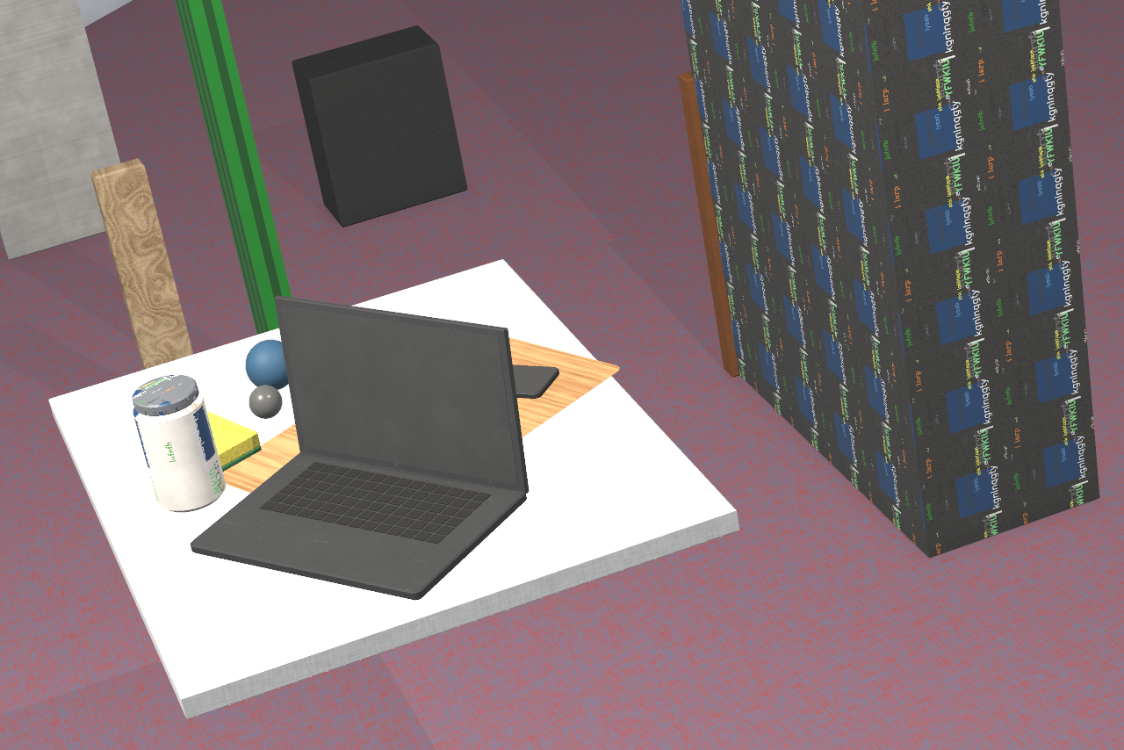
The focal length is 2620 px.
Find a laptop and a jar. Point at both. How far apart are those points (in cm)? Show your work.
Laptop: at (384, 450), depth ~ 316.0 cm
Jar: at (178, 443), depth ~ 312.9 cm
Offset across the image ~ 24.3 cm
Depth offset = 316.0 - 312.9 = 3.1 cm
Total distance = sqrt(offset across the image**2 + depth offset**2) = sqrt(24.3**2 + 3.1**2) = 24.5 cm
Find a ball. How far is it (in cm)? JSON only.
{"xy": [265, 401], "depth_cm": 333.4}
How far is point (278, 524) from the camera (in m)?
3.089
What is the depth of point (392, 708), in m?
4.167
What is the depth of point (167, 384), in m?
3.154
